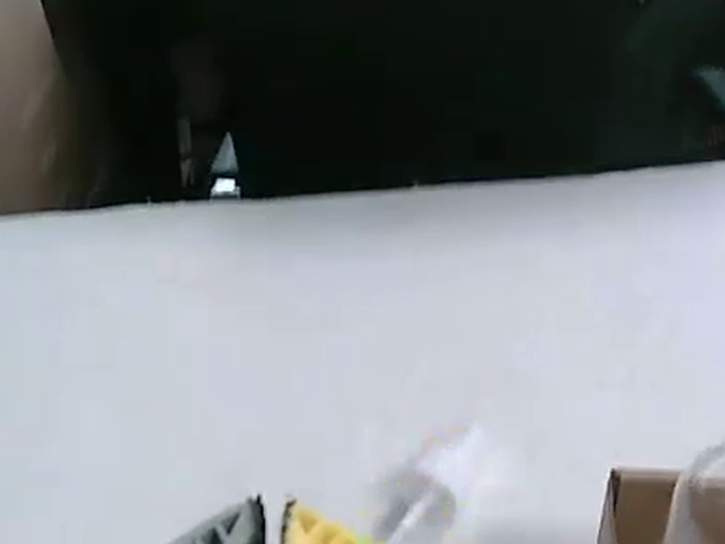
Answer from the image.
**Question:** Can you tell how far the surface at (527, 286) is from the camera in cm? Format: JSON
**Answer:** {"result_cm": 40.2}

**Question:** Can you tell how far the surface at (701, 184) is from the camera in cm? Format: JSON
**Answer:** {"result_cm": 46.5}

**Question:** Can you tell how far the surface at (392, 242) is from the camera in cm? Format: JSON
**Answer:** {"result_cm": 44.1}

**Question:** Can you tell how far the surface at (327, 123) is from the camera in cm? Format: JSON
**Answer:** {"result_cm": 61.0}

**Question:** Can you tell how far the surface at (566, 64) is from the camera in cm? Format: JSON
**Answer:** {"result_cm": 56.6}

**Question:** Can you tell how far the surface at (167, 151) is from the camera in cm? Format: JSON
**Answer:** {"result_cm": 172.1}

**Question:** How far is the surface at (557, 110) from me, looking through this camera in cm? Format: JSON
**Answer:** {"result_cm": 59.4}

